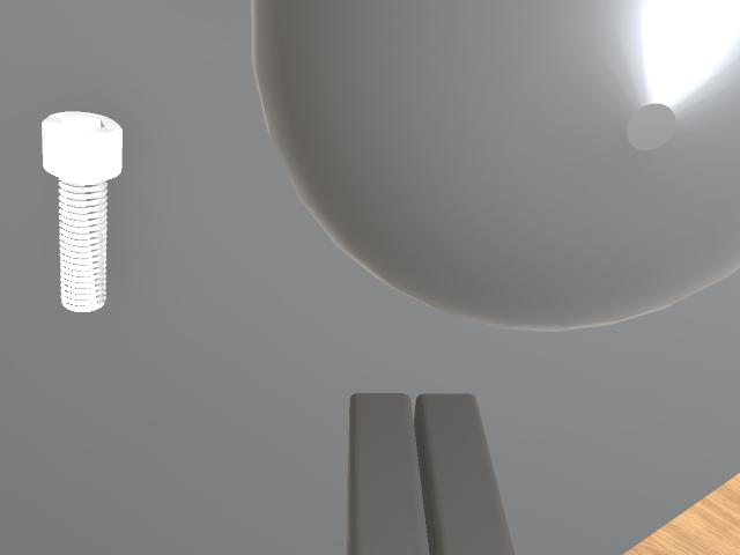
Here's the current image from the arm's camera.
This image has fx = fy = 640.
Tell me: the point at (96, 327) or the ball at (513, 147), which is nearer the camera?
A) the point at (96, 327)
B) the ball at (513, 147)
B) the ball at (513, 147)
Tell me: the bolt at (82, 199) or the point at (737, 531), which is nearer the camera?
A) the bolt at (82, 199)
B) the point at (737, 531)
A) the bolt at (82, 199)
Tell me: the point at (387, 315) or the point at (644, 554), which is nearer the camera?
A) the point at (644, 554)
B) the point at (387, 315)
B) the point at (387, 315)
Report the depth value at the point at (306, 318).
A) 5.3 inches
B) 7.9 inches
C) 3.5 inches
D) 11.8 inches
A) 5.3 inches
Find the distance between the point at (229, 334) and the camera.
A) 5.3 inches
B) 7.7 inches
A) 5.3 inches
